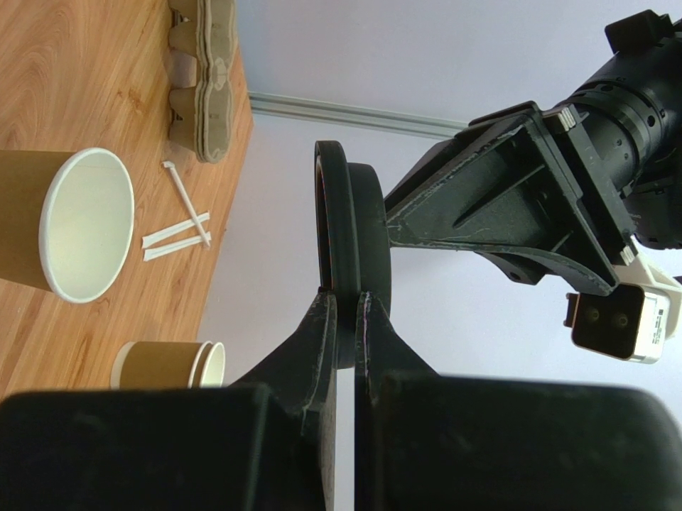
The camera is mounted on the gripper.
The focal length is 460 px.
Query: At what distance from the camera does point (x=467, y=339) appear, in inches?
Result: 32.6
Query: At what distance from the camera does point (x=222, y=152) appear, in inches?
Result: 23.7
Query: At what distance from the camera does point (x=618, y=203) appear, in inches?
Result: 8.7
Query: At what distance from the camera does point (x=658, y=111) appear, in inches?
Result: 9.3
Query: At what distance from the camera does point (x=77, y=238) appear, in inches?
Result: 10.9
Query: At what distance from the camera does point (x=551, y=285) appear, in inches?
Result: 35.1
